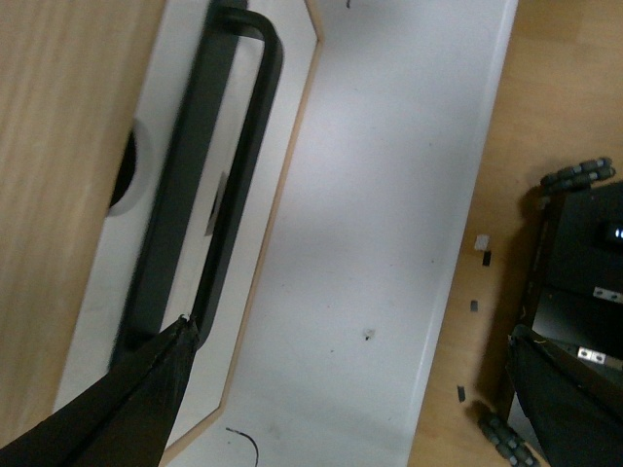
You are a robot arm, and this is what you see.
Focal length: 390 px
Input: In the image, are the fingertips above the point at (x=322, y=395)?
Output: Yes.
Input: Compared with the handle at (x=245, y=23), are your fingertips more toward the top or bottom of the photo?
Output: The fingertips are closer to the bottom edge than the handle at (x=245, y=23).
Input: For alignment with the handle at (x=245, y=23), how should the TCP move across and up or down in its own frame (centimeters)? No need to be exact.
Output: Move 4 centimeters to the left and 7 centimeters up.
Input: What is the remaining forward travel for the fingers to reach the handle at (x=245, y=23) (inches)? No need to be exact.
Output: 5 inches along the approach axis.
